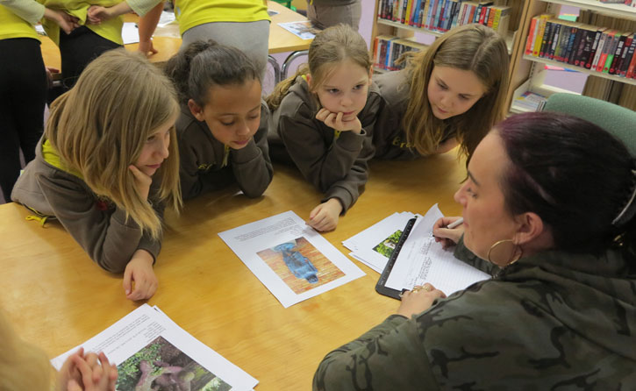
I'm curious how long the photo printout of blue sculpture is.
It's 0.31 m long.

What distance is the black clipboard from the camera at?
The black clipboard sits about 1.46 m away.

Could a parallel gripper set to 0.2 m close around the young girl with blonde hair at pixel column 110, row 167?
No.

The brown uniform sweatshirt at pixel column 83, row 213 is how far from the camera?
Roughly 1.38 m from the viewpoint.

